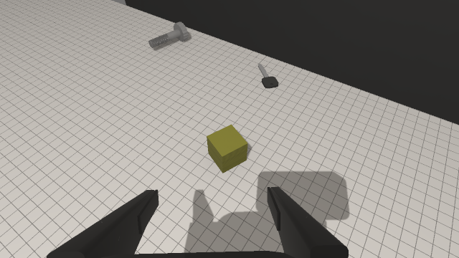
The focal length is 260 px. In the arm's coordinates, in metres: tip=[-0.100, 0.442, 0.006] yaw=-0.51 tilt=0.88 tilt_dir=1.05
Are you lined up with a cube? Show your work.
Cube: pixel (226, 147)
Spot straight below the gripper: (218, 243)
Error right in the picture ≈ 0.009 m
Error up in the picture ≈ 0.077 m
Picture right, in the arm's axes = (cos(yaw), sin(yaw)) = (cos(-0.51), sin(-0.51)) = (0.873, -0.488)
Picture up, in the arm's axes = (-sin(yaw), cos(yaw)) = (0.488, 0.873)
Move = error right × picture right + error up × picture up = 0.009 × (0.873, -0.488) + 0.077 × (0.488, 0.873) = (0.045, 0.063) m
Target = tip + move = (-0.100, 0.442) + (0.045, 0.063) = (-0.055, 0.505) m
Length of the move = √(0.045² + 0.063²) = 0.077 m
Lined up (within 0.02 m)? 0.077 ≥ 0.02, so no
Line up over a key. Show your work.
Key: pixel (267, 79)
Spot straight below the gripper: (218, 243)
Error right in the picture ≈ 0.066 m
Error up in the picture ≈ 0.211 m
Picture right, in the arm's axes = (cos(yaw), sin(yaw)) = (cos(-0.51), sin(-0.51)) = (0.873, -0.488)
Picture up, in the arm's axes = (-sin(yaw), cos(yaw)) = (0.488, 0.873)
Move = error right × picture right + error up × picture up = 0.066 × (0.873, -0.488) + 0.211 × (0.488, 0.873) = (0.161, 0.152) m
Target = tip + move = (-0.100, 0.442) + (0.161, 0.152) = (0.061, 0.594) m
Length of the move = √(0.161² + 0.152²) = 0.221 m
Lined up before the move (within 0.02 m)? 0.221 ≥ 0.02, so no
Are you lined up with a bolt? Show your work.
Bolt: pixel (177, 33)
Spot straight below the gripper: (218, 243)
Error right in the picture ≈ -0.065 m
Error up in the picture ≈ 0.313 m
Picture right, in the arm's axes = (cos(yaw), sin(yaw)) = (cos(-0.51), sin(-0.51)) = (0.873, -0.488)
Picture up, in the arm's axes = (-sin(yaw), cos(yaw)) = (0.488, 0.873)
Move = error right × picture right + error up × picture up = -0.065 × (0.873, -0.488) + 0.313 × (0.488, 0.873) = (0.096, 0.305) m
Target = tip + move = (-0.100, 0.442) + (0.096, 0.305) = (-0.004, 0.747) m
Length of the move = √(0.096² + 0.305²) = 0.320 m
Lined up (within 0.02 m)? 0.320 ≥ 0.02, so no
